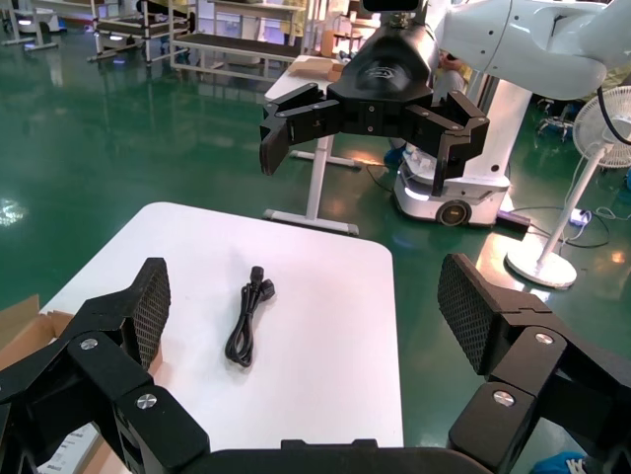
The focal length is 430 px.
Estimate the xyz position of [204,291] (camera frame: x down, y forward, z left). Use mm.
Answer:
(106, 818, 216)

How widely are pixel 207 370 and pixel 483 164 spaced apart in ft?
7.322

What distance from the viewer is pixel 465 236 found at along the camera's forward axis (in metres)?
2.797

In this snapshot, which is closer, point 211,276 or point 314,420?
point 314,420

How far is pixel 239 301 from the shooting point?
805 mm

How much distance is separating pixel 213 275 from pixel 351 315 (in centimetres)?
28.9

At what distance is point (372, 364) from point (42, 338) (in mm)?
517

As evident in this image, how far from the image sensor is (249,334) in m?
0.714

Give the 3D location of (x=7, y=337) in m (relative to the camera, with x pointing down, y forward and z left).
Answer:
(0.144, 0.575, 0.441)

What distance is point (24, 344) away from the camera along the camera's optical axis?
575mm

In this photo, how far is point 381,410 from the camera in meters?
0.643

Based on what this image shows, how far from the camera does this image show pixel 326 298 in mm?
848

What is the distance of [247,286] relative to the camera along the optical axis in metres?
0.806

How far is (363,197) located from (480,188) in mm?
815

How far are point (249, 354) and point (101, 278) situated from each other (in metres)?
0.350

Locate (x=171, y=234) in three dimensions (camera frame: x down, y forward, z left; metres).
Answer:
(-0.006, 0.974, 0.336)

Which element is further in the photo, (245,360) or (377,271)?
(377,271)

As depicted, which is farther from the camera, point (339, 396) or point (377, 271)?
point (377, 271)

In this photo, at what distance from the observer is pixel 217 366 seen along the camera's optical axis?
26.25 inches

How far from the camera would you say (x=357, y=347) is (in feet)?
2.452

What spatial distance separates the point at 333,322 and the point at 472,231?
2312mm
